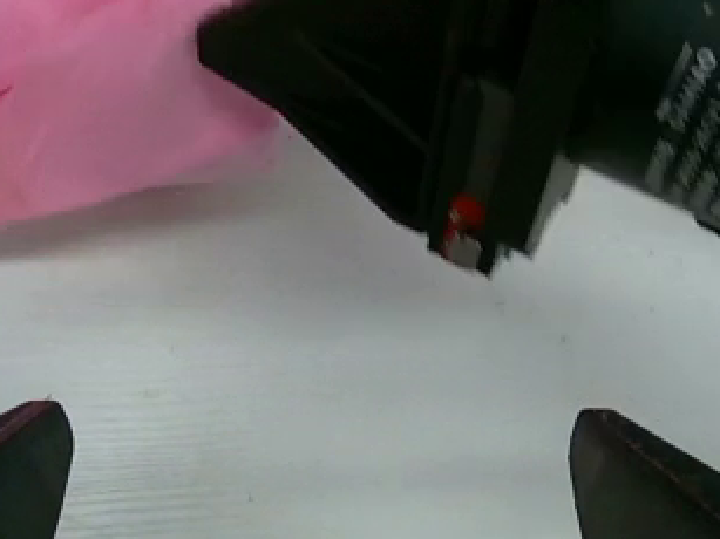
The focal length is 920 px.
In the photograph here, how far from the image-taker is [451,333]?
0.381 metres

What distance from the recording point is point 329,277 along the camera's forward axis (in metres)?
0.362

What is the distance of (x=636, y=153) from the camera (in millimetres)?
159

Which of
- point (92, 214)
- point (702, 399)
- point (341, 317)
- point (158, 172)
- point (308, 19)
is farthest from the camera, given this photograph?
point (702, 399)

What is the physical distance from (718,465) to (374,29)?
32.4 cm

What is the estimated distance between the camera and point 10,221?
0.303 metres

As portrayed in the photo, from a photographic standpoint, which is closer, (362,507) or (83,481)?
(83,481)

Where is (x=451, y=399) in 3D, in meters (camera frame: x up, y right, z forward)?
(-0.055, 0.038, 0.382)

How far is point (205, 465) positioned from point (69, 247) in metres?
0.096

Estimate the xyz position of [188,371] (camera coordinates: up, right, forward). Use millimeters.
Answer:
(-39, -64, 344)

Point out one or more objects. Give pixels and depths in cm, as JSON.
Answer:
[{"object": "pink shirt", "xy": [62, 3], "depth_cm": 32.1}]

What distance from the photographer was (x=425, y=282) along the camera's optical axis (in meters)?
0.376

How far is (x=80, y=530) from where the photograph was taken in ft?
1.086

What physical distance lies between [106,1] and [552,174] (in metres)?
0.215

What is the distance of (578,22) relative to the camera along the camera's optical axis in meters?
0.139

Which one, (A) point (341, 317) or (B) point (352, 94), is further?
(A) point (341, 317)

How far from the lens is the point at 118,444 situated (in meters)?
0.335

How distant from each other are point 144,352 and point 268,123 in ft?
0.337
